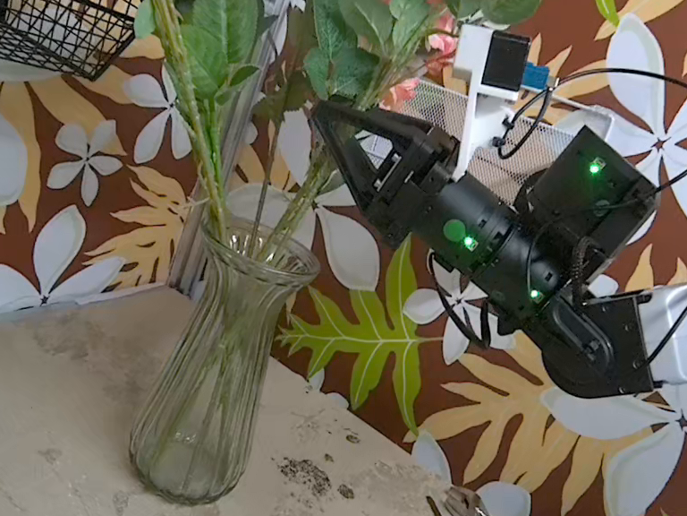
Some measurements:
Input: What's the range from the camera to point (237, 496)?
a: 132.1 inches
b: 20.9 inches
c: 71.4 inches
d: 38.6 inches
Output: b: 20.9 inches
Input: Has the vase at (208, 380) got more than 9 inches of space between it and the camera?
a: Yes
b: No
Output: a: Yes
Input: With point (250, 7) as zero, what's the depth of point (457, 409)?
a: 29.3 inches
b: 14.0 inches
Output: b: 14.0 inches
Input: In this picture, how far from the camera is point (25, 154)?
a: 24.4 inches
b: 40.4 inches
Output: a: 24.4 inches
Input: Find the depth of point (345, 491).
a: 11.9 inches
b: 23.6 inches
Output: b: 23.6 inches
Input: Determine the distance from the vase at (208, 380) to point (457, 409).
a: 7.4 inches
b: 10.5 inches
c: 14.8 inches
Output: c: 14.8 inches
